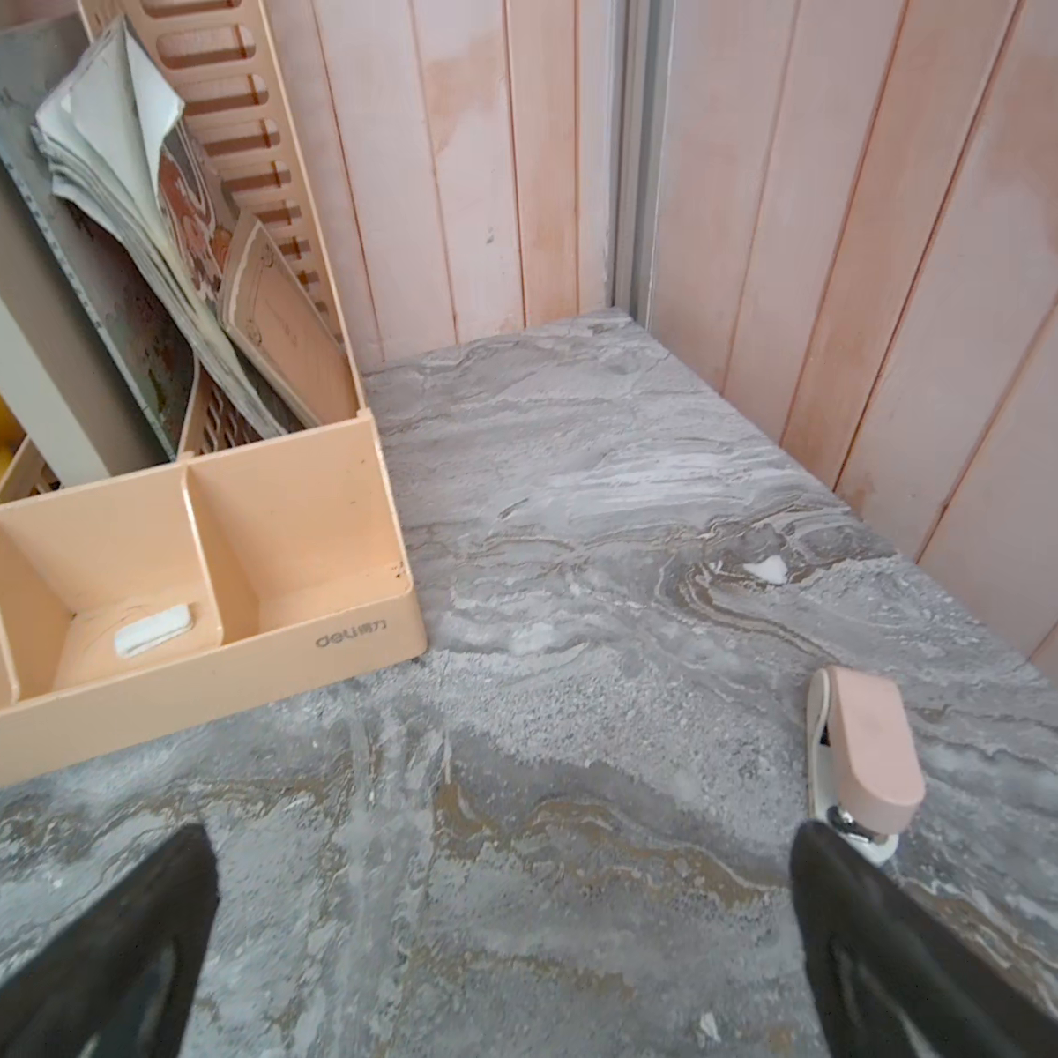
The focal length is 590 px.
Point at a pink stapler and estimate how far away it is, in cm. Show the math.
Position in the image: (861, 753)
Endpoints: (806, 765), (920, 763)
Span in the image = sqrt((920 - 806)^2 + (765 - 763)^2) = 114 px
Physical span ≈ 4.2 cm
Distance = focal length * physical span / span in the image = 590 * 4.2 / 114 = 21.7 cm
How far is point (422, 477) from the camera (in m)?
0.416
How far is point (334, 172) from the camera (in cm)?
46.1
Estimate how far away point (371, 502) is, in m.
0.299
